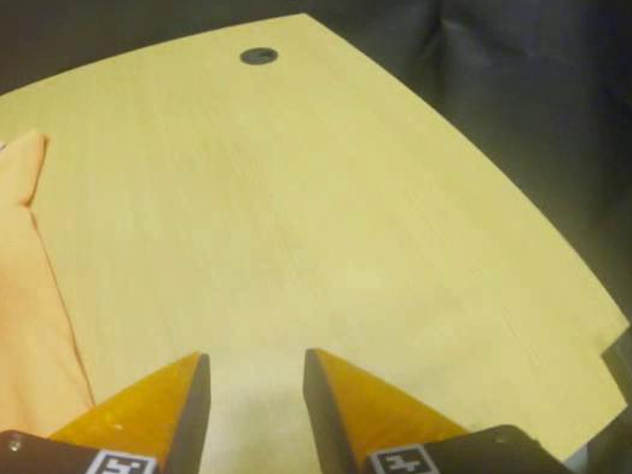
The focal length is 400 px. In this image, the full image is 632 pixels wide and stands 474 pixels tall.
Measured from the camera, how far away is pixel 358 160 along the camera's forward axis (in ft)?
1.16

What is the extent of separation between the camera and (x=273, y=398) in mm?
224

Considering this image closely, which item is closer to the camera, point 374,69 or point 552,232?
point 552,232

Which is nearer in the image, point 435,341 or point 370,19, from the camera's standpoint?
point 435,341

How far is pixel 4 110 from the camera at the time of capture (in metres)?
0.42

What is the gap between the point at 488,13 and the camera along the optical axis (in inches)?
18.61

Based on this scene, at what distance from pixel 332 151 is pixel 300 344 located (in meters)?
0.20

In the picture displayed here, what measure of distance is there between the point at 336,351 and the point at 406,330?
50 mm

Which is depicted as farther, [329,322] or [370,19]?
[370,19]

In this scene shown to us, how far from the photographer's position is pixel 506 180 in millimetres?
336

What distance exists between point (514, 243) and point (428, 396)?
0.514 ft

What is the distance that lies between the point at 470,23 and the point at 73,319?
699 millimetres

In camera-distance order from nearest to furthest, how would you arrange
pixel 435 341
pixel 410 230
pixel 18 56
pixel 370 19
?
pixel 435 341, pixel 410 230, pixel 18 56, pixel 370 19

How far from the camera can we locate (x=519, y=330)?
0.25 m

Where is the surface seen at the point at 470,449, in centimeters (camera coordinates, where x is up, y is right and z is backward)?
(-6.0, 4.0, -7.6)

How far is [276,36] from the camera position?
526 mm

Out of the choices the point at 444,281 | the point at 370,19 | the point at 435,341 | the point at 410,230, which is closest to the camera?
the point at 435,341

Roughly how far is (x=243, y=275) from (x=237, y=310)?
32mm

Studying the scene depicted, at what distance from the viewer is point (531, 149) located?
551 millimetres

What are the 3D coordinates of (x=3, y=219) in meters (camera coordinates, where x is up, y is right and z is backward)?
(0.009, -0.297, -0.283)

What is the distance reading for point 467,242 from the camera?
29.6 centimetres

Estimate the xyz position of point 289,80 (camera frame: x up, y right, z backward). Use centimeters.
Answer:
(21.8, -2.8, -44.1)

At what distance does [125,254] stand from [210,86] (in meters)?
0.28
